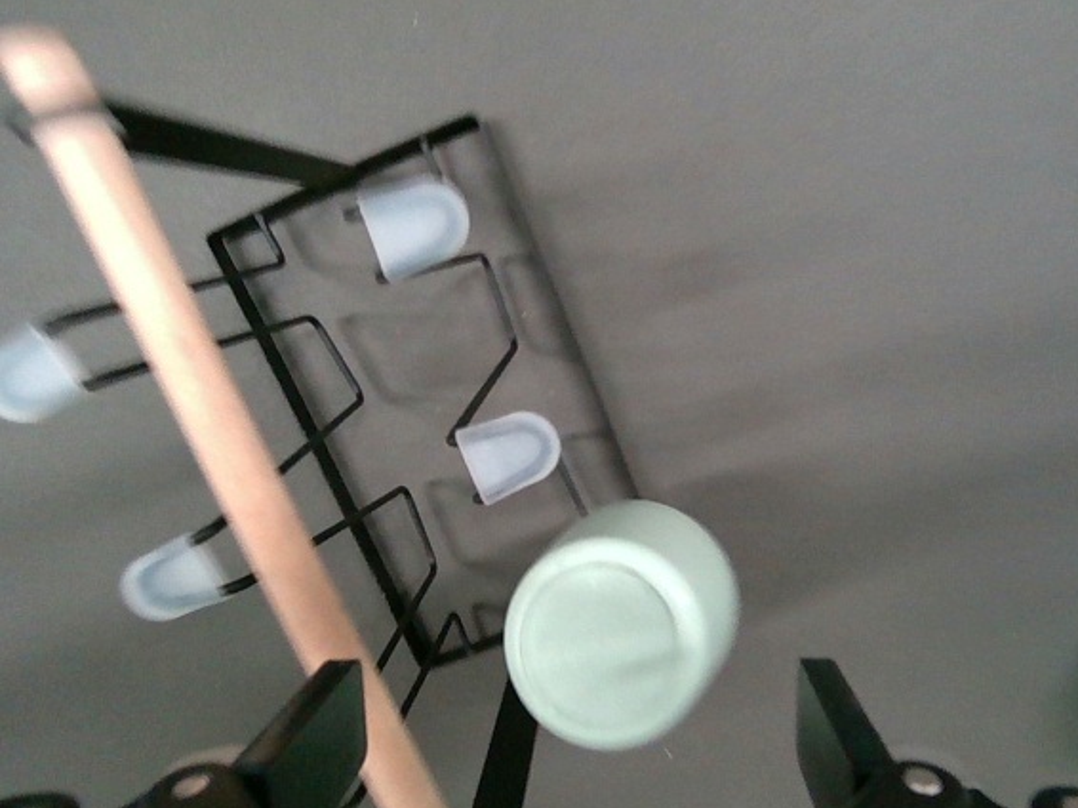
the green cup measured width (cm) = 5.7
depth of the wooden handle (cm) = 16.6
